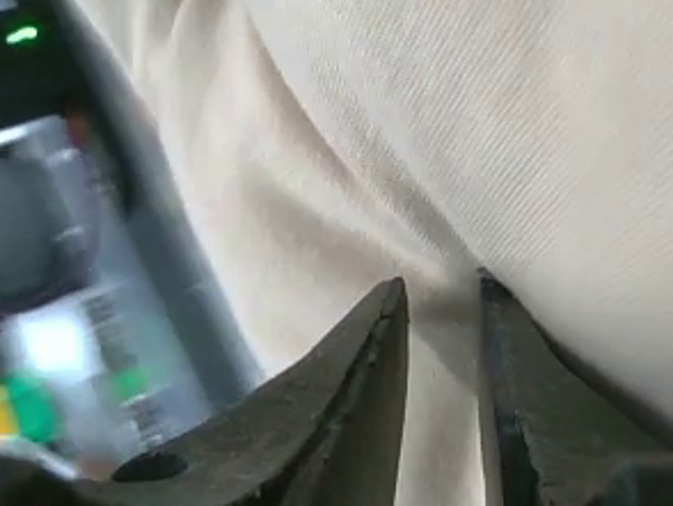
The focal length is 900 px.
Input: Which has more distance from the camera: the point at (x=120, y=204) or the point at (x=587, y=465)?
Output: The point at (x=120, y=204)
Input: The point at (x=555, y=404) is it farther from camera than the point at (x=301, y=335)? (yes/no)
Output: No
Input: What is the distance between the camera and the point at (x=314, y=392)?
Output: 0.100 m
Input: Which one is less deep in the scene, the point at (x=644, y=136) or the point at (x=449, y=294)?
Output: The point at (x=644, y=136)
